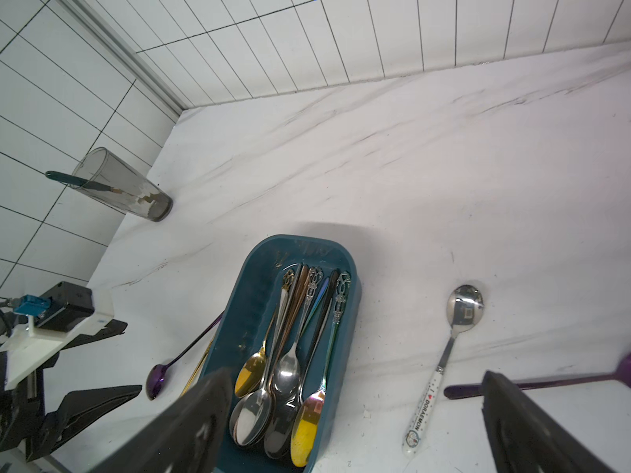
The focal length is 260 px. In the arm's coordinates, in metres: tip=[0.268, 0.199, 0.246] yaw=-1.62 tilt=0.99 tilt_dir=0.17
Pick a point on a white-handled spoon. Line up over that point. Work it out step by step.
White-handled spoon: at (433, 384)
Going straight down, the gripper lands at: (420, 389)
Offset right in the picture ≈ 0.015 m
Offset up in the picture ≈ 0.004 m
Picture right, in the arm's axes = (cos(yaw), sin(yaw)) = (cos(-1.62), sin(-1.62)) = (-0.049, -0.999)
Picture up, in the arm's axes = (-sin(yaw), cos(yaw)) = (0.999, -0.049)
Move = offset right × picture right + offset up × picture up = 0.015 × (-0.049, -0.999) + 0.004 × (0.999, -0.049) = (0.003, -0.015) m
Goal = tip + move = (0.268, 0.199) + (0.003, -0.015) = (0.271, 0.184) m
Length of the move = √(0.003² + (-0.015)²) = 0.015 m
Lined up before moving (within 0.02 m)? 0.015 < 0.02, so yes
